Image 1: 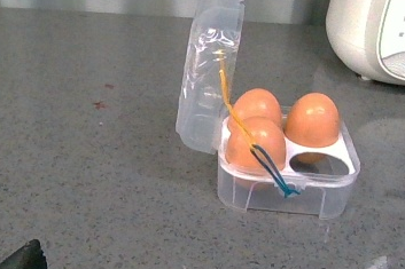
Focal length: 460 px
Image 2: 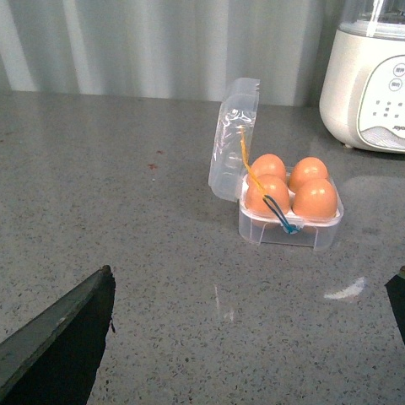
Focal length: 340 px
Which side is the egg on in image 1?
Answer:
Right.
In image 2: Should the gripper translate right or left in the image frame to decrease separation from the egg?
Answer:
Right.
